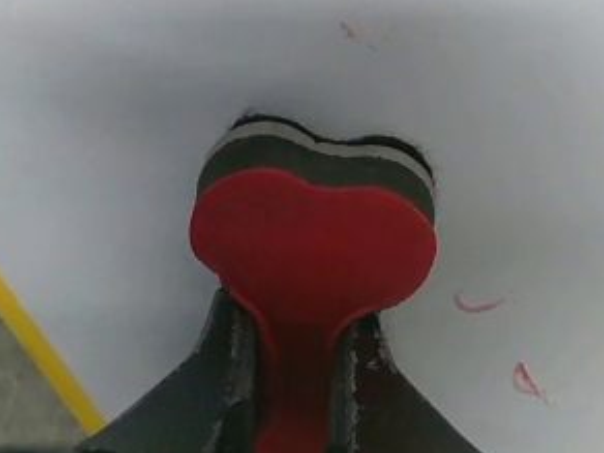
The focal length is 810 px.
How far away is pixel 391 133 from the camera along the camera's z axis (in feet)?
0.464

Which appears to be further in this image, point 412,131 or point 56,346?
point 56,346

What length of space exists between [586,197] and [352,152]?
4.5cm

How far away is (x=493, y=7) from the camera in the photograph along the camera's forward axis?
13.1cm

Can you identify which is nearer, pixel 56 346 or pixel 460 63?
pixel 460 63

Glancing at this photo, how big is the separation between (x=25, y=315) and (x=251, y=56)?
0.253 feet

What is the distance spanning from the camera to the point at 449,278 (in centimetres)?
15.2

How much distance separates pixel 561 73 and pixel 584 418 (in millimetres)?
72

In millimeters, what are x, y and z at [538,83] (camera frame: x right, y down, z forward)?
(40, -24, 135)

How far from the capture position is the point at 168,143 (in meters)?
0.150

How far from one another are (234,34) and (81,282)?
6.2 centimetres

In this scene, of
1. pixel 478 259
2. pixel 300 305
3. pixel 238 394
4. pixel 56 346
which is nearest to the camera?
pixel 238 394

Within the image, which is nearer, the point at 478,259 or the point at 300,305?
the point at 300,305

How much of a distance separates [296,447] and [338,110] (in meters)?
0.058

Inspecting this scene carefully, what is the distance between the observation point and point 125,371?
0.173 metres

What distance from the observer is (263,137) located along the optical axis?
5.04 inches

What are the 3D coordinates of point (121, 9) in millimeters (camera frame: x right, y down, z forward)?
(-31, -37, 141)

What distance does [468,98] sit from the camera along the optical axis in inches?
5.40

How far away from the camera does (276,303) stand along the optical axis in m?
0.126

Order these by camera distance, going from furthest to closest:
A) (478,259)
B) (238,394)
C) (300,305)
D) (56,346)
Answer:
(56,346), (478,259), (300,305), (238,394)

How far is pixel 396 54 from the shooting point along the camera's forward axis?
0.136 metres

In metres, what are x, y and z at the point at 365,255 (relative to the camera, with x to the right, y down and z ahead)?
(0.010, 0.004, 0.122)

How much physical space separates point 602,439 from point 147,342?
3.77 inches
